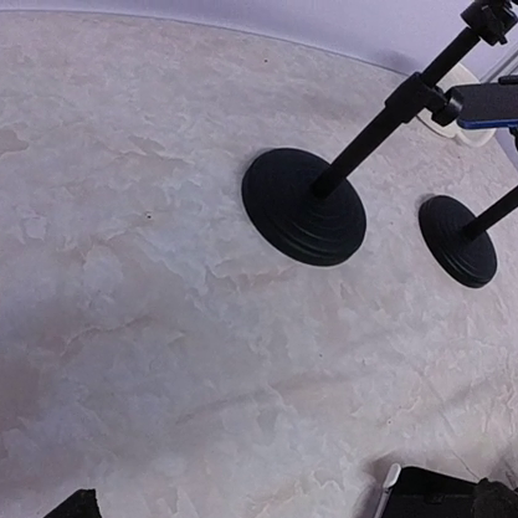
Calculate the gripper-frame translation, excluding approach, that aligns the gripper with the black tripod phone stand at (302, 204). Answer in millimeters. A rough figure will do. Answer: Just 15mm to the right and 6mm up.
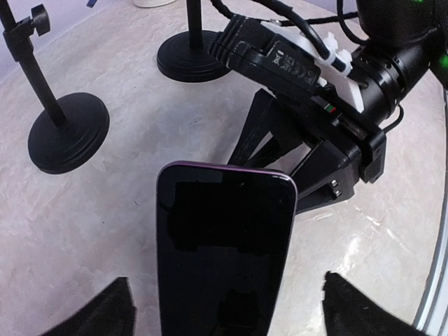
Calculate the gripper-frame translation, excluding approach, that aligns the gripper with the black tripod phone stand at (68, 132). Answer in millimeters. A rough figure will do. Answer: Just 173mm to the left and 19mm up.
